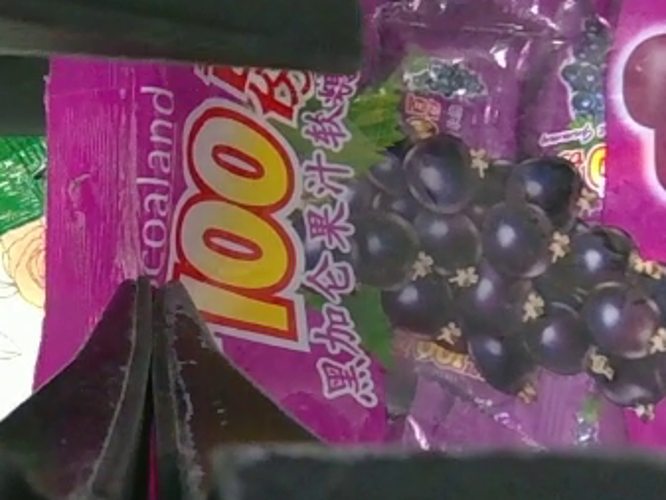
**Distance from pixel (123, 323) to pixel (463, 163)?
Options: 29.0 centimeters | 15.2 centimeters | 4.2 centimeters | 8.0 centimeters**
8.0 centimeters

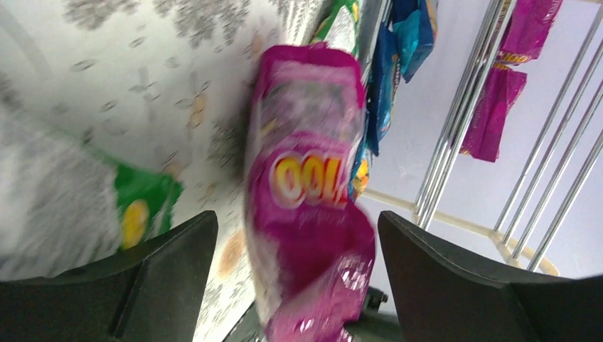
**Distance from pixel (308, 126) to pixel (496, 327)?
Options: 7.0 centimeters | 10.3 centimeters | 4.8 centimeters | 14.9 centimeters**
10.3 centimeters

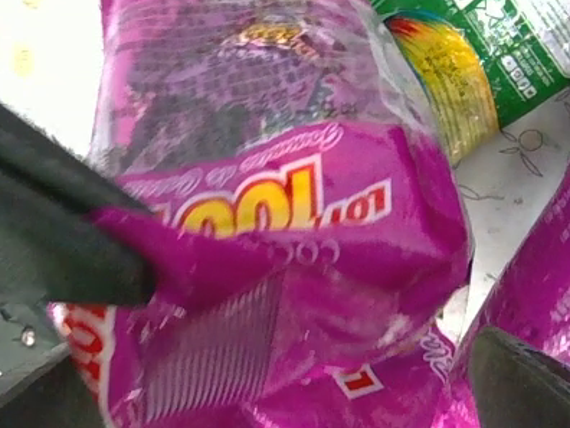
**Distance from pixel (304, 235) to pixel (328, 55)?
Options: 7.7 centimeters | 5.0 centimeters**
5.0 centimeters

